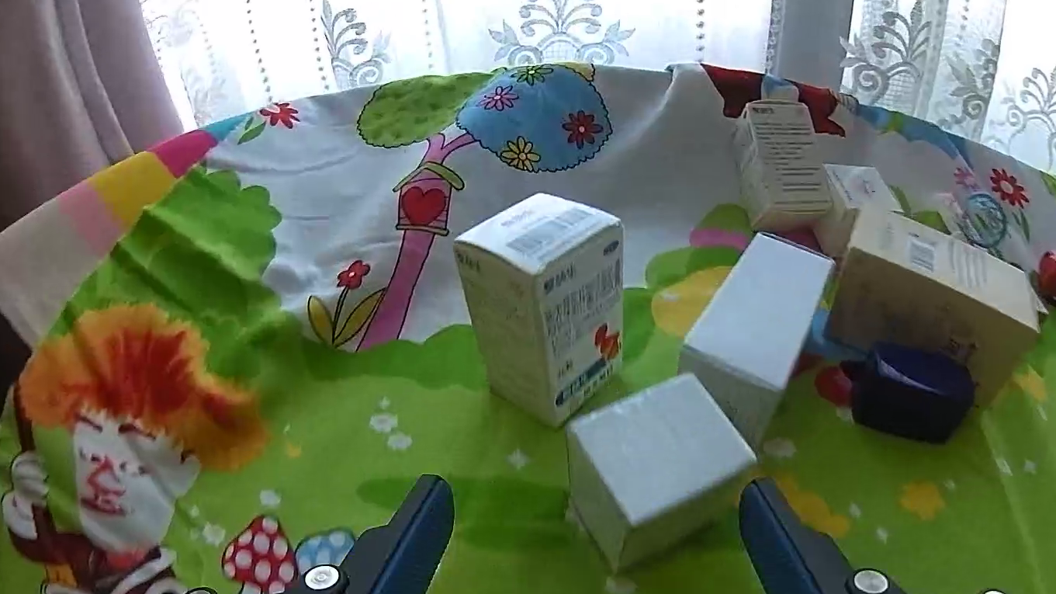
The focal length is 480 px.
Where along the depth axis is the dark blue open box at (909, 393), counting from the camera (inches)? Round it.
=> approx. 6 in
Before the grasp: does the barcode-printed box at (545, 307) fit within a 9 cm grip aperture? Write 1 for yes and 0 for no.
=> 1
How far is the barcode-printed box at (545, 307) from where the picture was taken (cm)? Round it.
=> approx. 14 cm
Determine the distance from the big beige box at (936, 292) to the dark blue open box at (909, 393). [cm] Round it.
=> approx. 4 cm
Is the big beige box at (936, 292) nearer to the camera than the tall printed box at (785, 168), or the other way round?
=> the big beige box
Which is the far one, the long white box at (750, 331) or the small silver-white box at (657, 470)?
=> the long white box
